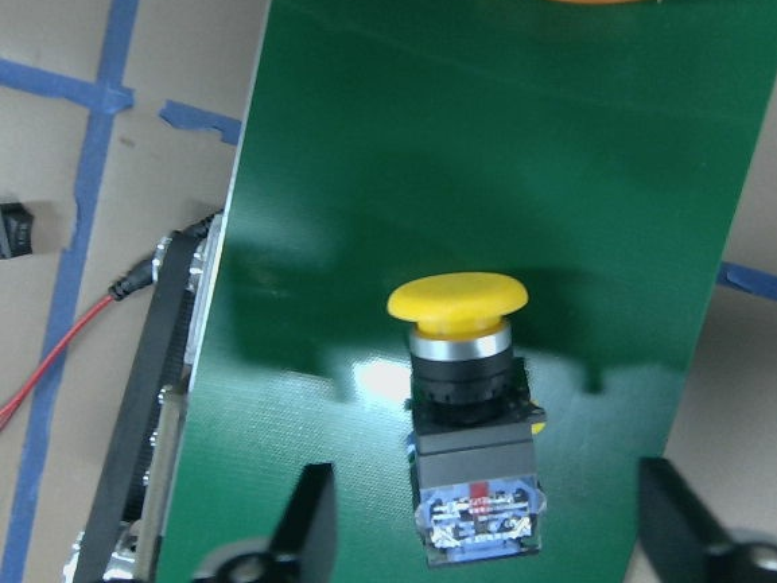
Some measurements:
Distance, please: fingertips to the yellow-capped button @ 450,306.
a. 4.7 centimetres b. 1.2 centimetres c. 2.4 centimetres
a
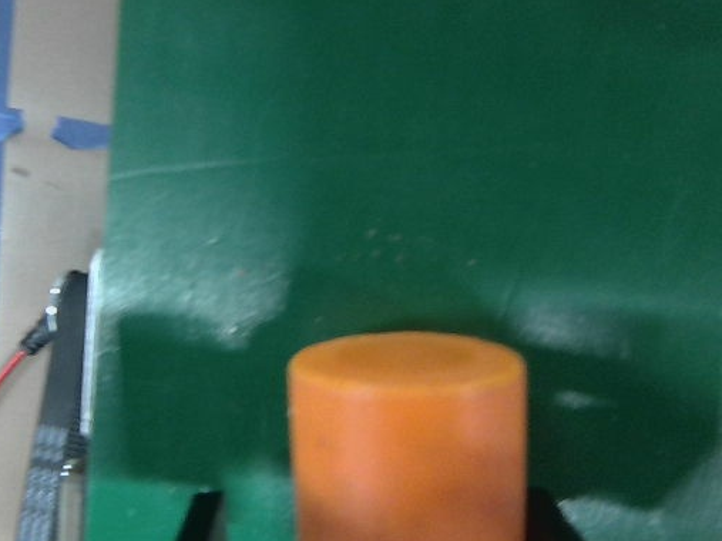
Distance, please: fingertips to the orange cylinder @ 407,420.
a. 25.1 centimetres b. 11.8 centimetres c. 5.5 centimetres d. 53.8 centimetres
c
